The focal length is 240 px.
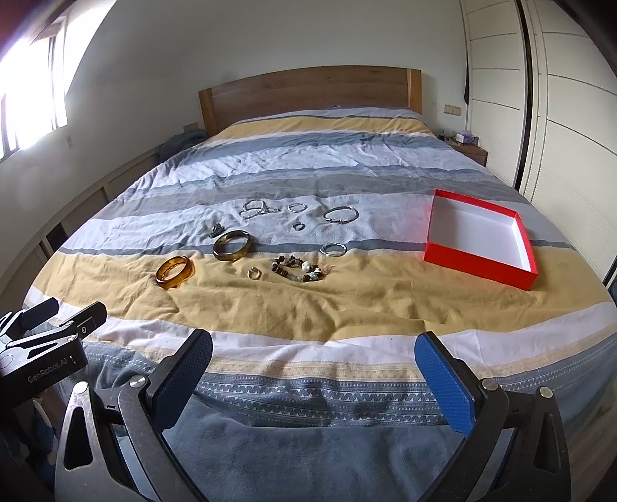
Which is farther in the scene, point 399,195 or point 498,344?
point 399,195

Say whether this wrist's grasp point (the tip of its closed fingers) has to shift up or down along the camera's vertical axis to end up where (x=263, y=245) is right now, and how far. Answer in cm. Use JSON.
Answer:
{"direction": "up", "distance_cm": 6.8}

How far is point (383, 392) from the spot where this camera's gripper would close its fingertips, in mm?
126

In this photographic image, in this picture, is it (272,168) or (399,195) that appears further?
(272,168)

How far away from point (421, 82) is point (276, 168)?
5.265 ft

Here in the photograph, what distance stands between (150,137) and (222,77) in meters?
0.821

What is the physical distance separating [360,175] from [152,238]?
0.583 m

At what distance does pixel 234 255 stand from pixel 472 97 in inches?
89.96

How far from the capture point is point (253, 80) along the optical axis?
58.05 inches

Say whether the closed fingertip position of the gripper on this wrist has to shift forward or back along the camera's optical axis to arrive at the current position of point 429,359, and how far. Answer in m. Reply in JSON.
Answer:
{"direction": "back", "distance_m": 0.041}

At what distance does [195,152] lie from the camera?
129.1cm

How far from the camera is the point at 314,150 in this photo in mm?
931

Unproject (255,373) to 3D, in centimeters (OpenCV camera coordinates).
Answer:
(-6.0, 11.4, 22.4)

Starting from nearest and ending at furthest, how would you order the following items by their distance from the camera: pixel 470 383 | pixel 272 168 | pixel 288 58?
pixel 470 383
pixel 272 168
pixel 288 58

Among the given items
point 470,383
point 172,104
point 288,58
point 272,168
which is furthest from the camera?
point 172,104

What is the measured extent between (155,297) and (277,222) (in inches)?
10.92

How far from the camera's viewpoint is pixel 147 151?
1.531m

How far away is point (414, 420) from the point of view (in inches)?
6.89

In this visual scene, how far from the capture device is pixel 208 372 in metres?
0.224

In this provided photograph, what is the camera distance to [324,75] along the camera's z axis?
1.435 m

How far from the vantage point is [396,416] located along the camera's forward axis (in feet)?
0.595

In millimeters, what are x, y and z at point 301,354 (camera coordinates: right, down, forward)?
(-13, 96, 239)

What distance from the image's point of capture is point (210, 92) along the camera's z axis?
4.993ft

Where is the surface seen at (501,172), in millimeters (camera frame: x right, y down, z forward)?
(1381, -667, 1245)

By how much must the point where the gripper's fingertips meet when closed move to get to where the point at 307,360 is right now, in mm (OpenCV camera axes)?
(-8, 64, 102)

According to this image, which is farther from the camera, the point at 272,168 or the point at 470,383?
the point at 272,168

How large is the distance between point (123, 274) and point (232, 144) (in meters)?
1.177
